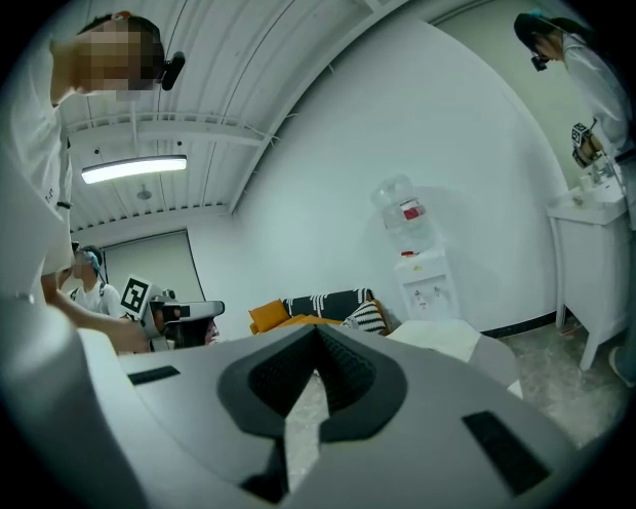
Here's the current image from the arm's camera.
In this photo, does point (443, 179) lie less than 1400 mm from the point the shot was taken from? yes
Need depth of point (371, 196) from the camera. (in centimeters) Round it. 90 cm
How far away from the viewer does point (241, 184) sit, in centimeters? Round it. 225 cm
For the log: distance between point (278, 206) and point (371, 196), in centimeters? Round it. 139 cm
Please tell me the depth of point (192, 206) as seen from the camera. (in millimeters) 2423 mm
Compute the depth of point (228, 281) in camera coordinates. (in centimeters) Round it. 271 cm
